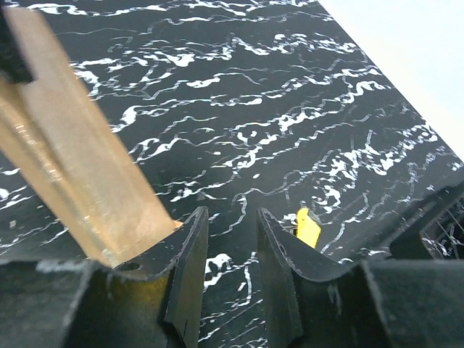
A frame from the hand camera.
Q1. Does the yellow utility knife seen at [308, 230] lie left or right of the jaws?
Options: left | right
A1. right

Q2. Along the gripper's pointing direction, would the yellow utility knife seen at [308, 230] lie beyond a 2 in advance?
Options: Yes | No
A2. Yes

